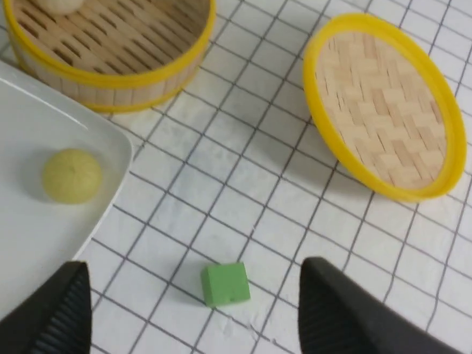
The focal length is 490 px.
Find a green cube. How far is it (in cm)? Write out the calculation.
Position in the image: (223, 276)
Edges: (202, 288), (247, 280)
Size in pixels = sqrt((247 - 202)^2 + (288 - 280)^2) = 46 px
Physical size ≈ 4.1 cm
Depth = focal length * physical size / size in pixels = 490 * 4.1 / 46 = 43.7 cm
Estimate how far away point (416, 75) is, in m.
0.59
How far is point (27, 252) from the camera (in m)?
0.45
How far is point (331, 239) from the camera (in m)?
0.51
